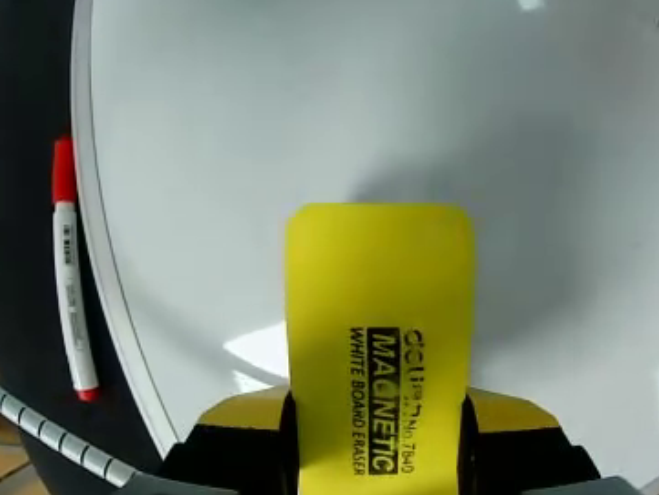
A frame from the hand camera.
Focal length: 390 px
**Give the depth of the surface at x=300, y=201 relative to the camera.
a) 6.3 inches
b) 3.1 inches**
a) 6.3 inches

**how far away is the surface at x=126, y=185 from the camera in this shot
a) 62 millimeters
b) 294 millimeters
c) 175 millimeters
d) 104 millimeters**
c) 175 millimeters

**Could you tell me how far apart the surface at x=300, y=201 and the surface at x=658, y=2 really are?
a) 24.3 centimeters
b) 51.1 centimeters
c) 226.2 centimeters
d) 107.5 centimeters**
a) 24.3 centimeters

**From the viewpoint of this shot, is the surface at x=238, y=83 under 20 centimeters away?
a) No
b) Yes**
b) Yes

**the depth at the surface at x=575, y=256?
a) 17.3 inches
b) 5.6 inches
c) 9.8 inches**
b) 5.6 inches

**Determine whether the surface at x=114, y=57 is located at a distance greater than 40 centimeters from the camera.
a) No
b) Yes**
a) No

